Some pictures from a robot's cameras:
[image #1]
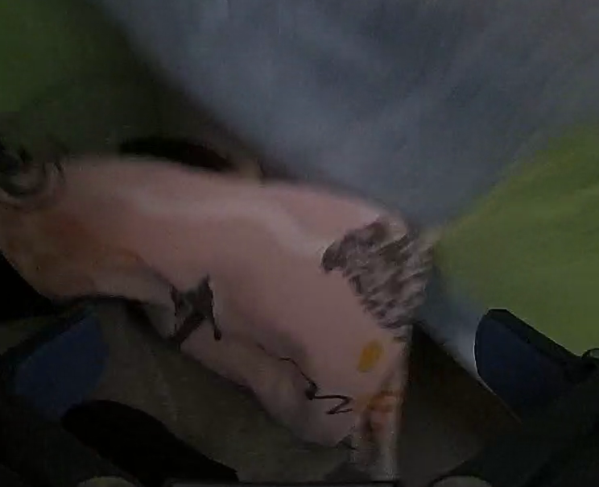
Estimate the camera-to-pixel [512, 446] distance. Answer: 2.7 inches
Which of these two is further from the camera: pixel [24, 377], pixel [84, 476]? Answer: pixel [24, 377]
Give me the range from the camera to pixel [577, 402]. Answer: 3.0 inches
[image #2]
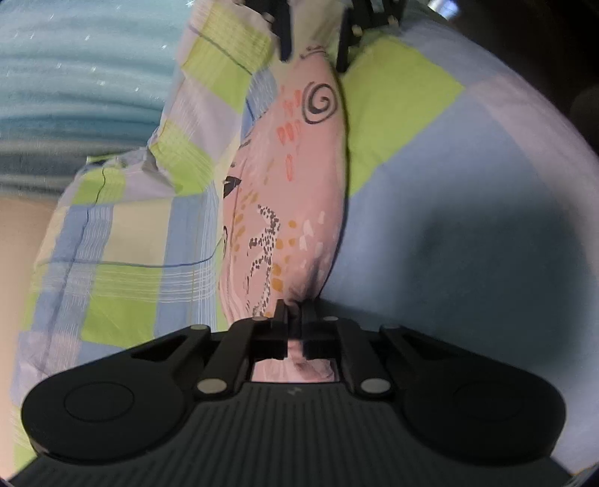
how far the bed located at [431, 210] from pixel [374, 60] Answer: 4.4 inches
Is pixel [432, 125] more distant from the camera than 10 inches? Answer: no
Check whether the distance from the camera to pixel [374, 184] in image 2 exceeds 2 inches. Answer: yes
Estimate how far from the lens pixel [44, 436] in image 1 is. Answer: 2.6 inches
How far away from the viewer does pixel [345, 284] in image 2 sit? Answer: 5.6 inches
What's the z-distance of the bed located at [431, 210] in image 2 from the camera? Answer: 4.1 inches
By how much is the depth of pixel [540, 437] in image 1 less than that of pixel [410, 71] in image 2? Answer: 2.0 inches
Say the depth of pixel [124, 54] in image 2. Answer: 19.5 inches
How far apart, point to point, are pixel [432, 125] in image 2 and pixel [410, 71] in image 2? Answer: 1.6 inches
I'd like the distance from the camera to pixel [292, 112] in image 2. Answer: 7.9 inches
